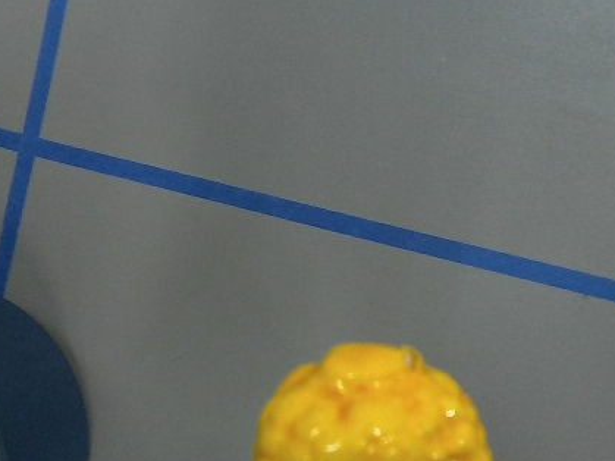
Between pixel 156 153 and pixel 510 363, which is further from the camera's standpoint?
pixel 156 153

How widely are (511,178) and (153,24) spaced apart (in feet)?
0.651

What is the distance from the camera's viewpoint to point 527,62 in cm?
32.4

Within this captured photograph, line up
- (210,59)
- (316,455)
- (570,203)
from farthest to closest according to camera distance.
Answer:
(210,59) → (570,203) → (316,455)

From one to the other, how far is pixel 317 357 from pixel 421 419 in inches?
7.07

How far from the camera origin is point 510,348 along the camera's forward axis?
1.069 feet

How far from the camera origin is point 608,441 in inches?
12.56

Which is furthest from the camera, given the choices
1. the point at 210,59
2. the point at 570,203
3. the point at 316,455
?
the point at 210,59

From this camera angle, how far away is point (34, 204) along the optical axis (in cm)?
36.4

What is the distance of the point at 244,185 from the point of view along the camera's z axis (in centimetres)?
34.6

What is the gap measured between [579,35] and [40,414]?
0.307 metres

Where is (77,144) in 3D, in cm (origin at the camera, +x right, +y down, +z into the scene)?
(-12.2, -4.6, 36.0)

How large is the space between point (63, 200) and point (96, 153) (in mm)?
31

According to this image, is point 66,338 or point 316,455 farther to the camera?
point 66,338

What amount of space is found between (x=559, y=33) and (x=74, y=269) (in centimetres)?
27.3

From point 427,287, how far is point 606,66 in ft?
0.439

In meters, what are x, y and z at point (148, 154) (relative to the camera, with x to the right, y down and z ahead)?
(-0.083, -0.040, 0.354)

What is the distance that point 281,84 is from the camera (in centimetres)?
34.2

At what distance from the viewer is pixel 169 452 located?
1.161 ft

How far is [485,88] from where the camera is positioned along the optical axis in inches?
12.88

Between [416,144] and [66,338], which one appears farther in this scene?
[66,338]

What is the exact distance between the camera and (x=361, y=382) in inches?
6.62

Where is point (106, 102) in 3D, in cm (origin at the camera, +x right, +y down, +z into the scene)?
(-10.6, -6.8, 35.7)
